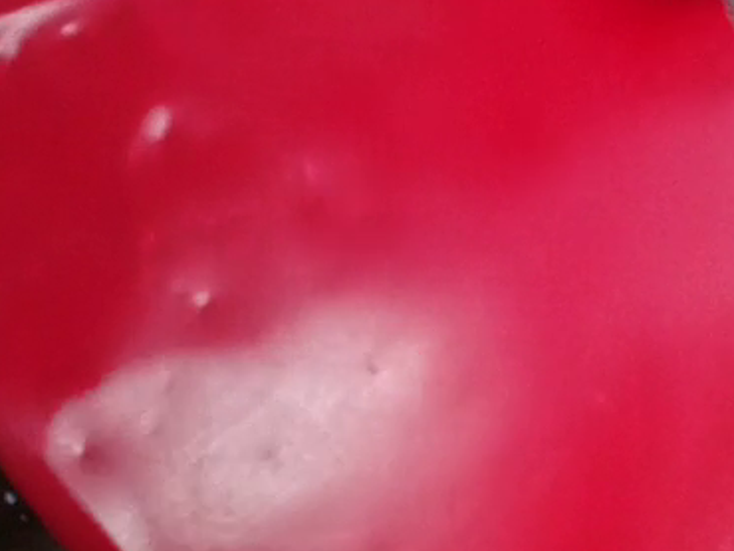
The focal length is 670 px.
| 3D dist the red box lid seen at column 352, row 335 to pixel column 304, row 193 | 1.9 centimeters |
| pixel column 153, row 20 distance from lens | 7.2 centimeters |
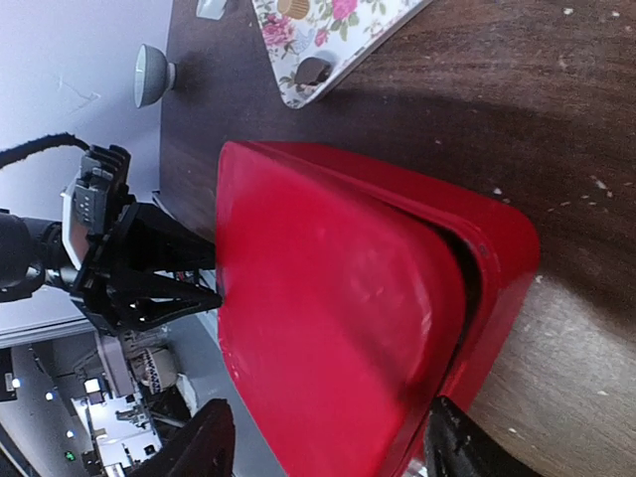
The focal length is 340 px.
| 3D dist pixel column 312, row 63 to the box seen at column 502, row 249 | 16.8 centimeters |
| the box seen at column 502, row 249 distance from lens | 10.5 centimeters |
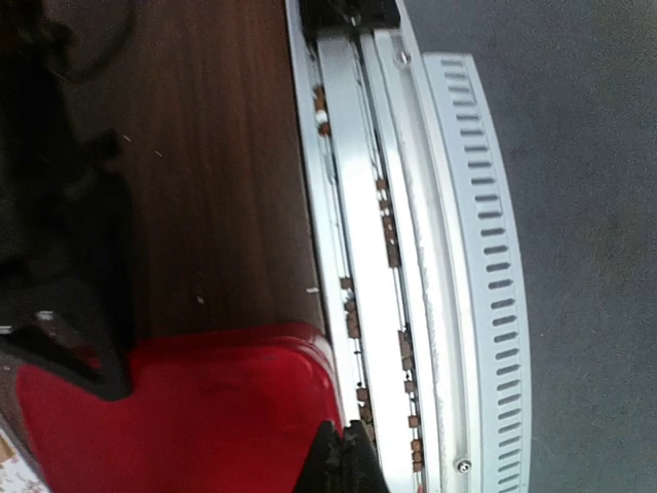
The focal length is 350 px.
| 3D dist the metal rail seen at column 365, row 205 to pixel column 50, row 186 | 16.3 centimeters |
| the metal rail seen at column 365, row 205 distance from lens | 20.3 centimeters |
